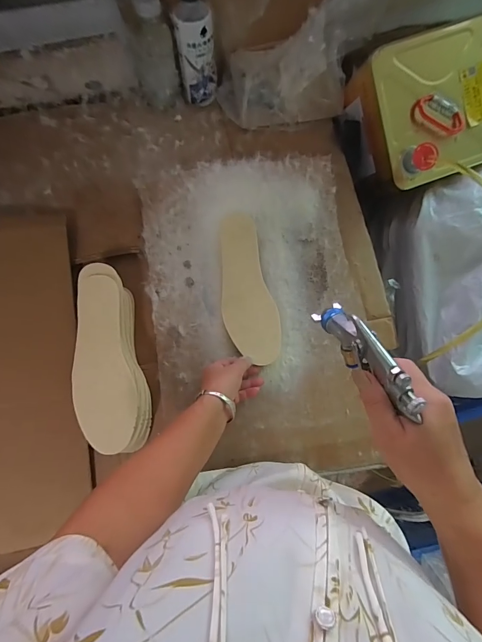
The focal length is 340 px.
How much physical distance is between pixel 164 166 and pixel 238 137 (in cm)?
16.8

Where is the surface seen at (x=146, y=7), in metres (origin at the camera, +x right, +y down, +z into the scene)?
(-0.153, -0.509, 0.544)

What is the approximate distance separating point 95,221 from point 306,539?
59.3 centimetres

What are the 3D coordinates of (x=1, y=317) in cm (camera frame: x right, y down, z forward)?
(-42.5, -0.6, 59.6)

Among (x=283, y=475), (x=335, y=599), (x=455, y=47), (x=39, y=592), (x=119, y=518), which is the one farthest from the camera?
(x=455, y=47)

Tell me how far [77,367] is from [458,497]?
0.499 meters

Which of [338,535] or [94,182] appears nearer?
[338,535]

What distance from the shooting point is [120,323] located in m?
0.532

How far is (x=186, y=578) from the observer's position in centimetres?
21.4

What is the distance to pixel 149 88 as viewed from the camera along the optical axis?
64.2cm

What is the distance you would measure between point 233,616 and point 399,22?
3.546 feet

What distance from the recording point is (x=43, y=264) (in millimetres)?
650

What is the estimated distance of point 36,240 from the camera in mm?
640

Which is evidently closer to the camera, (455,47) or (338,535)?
(338,535)

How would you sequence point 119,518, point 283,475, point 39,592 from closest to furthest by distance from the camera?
1. point 39,592
2. point 119,518
3. point 283,475

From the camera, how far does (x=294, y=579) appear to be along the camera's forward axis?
8.90 inches

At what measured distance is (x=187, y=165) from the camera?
24.12 inches

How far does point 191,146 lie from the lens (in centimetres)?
65.7

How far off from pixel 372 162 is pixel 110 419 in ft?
2.167

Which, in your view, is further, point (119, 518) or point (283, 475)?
point (283, 475)

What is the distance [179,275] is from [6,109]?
514 mm

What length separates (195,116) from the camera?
2.228 ft

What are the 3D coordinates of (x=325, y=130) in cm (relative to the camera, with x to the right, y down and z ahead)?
(17.0, -38.5, 67.6)
